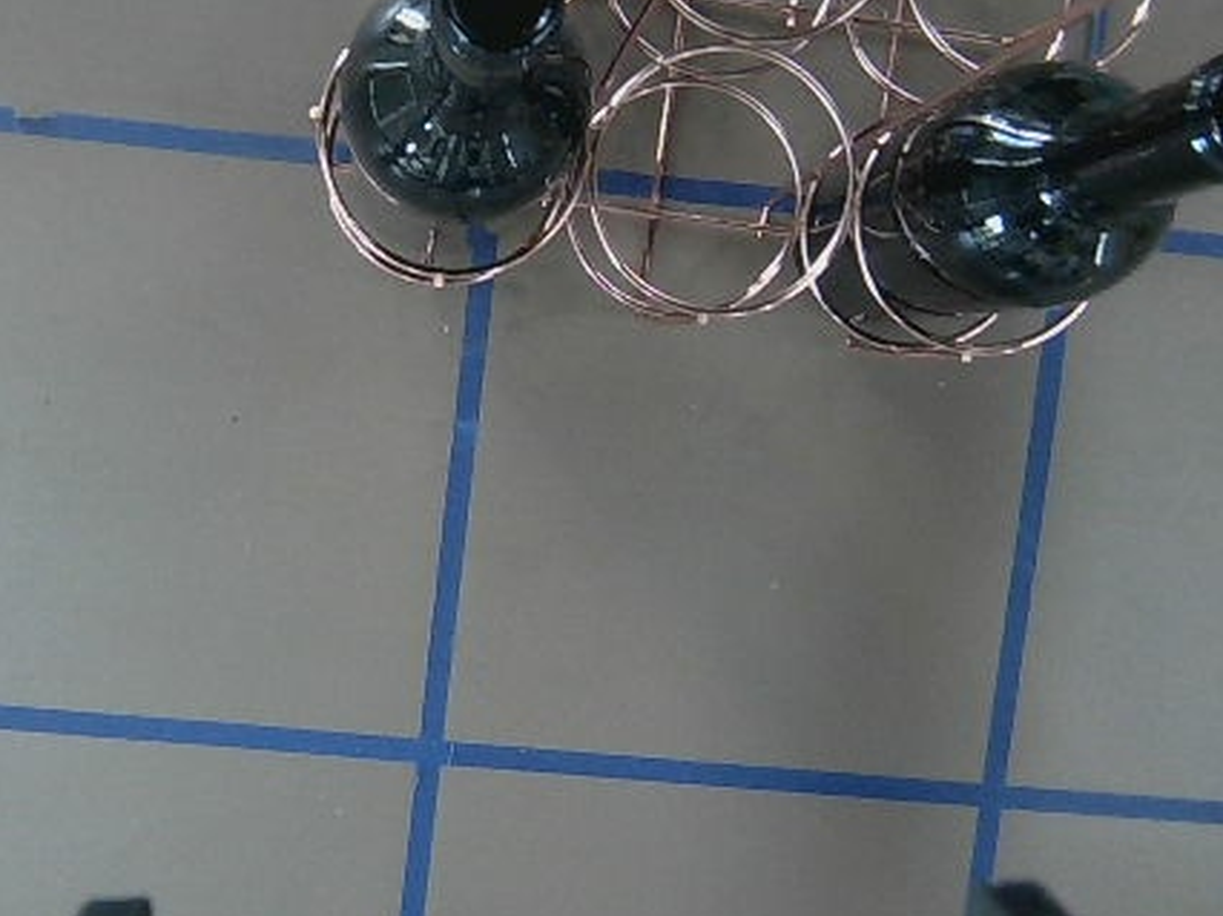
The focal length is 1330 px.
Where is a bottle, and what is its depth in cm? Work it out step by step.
Pixel: (1026, 196)
Edges: (1083, 66), (1101, 292)
Apparent size = sqrt((1101 - 1083)**2 + (292 - 66)**2) = 227 px
True size ~ 6.4 cm
Depth = focal length * true size / apparent size = 1330 * 6.4 / 227 = 37.5 cm
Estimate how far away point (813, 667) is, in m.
0.55
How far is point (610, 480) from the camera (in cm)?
54.2
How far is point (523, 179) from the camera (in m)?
0.36
